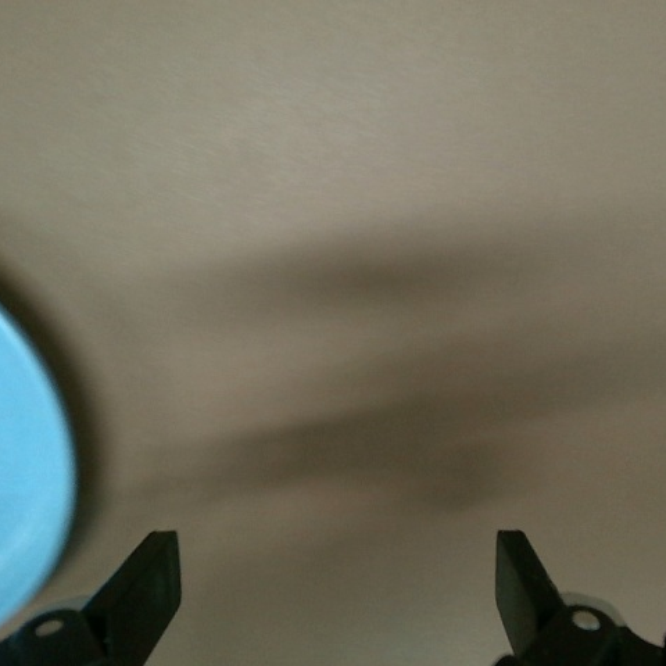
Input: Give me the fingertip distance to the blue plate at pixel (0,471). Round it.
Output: About 6 inches.
